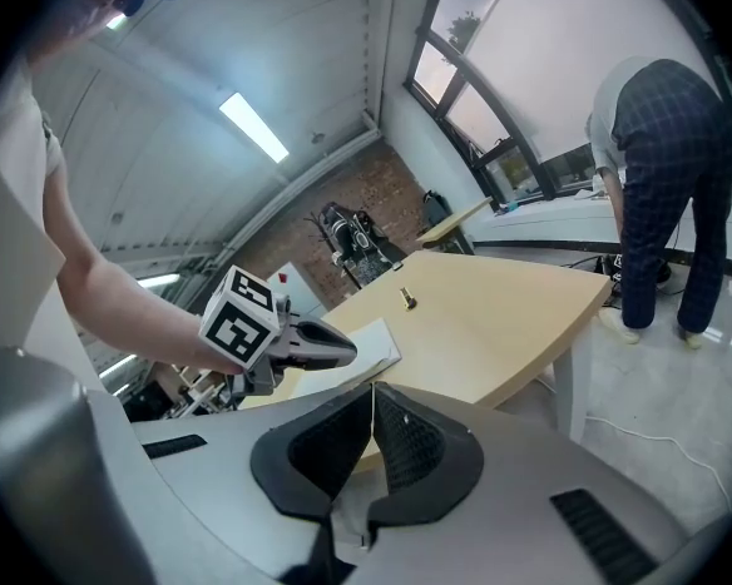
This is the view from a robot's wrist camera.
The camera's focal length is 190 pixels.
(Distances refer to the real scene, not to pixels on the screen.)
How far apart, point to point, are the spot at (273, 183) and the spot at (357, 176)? 1.49m
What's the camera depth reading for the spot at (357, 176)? 3.13m
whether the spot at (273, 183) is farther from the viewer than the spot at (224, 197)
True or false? true
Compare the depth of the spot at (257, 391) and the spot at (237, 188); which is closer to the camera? the spot at (257, 391)
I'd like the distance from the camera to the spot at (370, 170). 3.11m
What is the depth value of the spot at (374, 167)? 3.10m
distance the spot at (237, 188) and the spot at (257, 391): 3.28m
